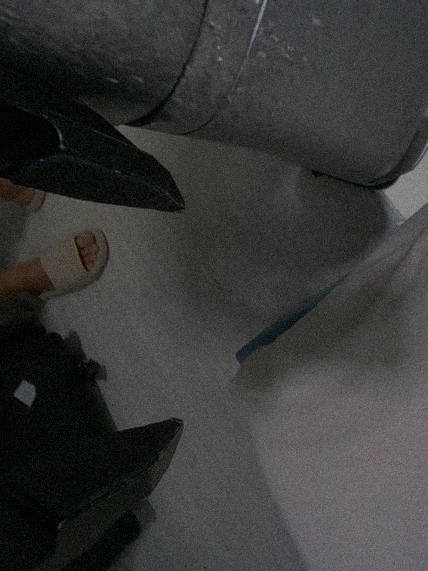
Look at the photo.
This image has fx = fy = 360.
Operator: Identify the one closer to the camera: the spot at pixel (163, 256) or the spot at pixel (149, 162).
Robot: spot at pixel (149, 162)
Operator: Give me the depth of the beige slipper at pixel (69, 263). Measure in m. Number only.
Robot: 0.688
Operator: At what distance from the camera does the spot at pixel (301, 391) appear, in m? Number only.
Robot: 0.159
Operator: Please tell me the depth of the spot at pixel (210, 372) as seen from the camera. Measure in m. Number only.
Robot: 0.633
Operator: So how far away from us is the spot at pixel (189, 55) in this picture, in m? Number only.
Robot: 0.084
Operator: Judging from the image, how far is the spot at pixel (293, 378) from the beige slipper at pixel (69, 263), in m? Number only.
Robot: 0.618
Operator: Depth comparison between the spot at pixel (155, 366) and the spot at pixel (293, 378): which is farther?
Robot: spot at pixel (155, 366)
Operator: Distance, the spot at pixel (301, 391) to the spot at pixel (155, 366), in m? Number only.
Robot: 0.554
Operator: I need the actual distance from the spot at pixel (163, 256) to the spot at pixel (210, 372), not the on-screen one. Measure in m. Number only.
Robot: 0.221
